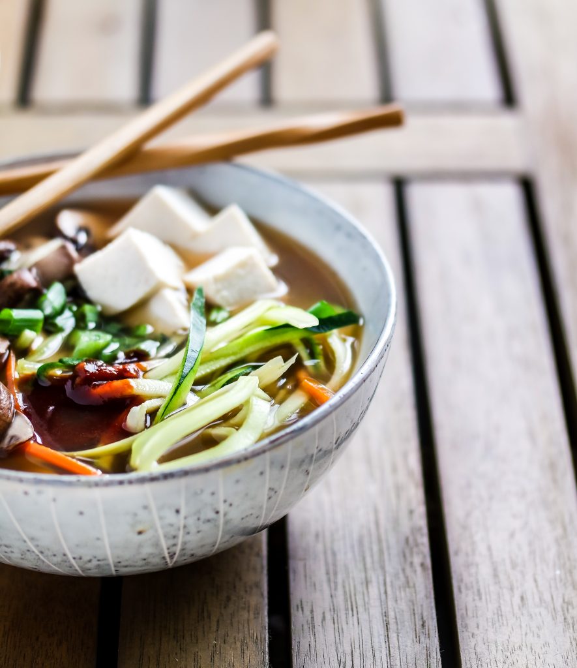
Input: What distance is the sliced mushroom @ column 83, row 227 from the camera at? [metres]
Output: 0.432m
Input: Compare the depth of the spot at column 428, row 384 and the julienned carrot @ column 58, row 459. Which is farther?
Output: The spot at column 428, row 384
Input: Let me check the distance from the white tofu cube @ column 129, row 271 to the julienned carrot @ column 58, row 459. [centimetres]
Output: 7.7cm
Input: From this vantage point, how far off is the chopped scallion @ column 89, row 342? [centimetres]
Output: 38.3cm
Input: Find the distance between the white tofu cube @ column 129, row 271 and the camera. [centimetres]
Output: 39.9cm
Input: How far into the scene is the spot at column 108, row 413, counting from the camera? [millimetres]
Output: 360mm
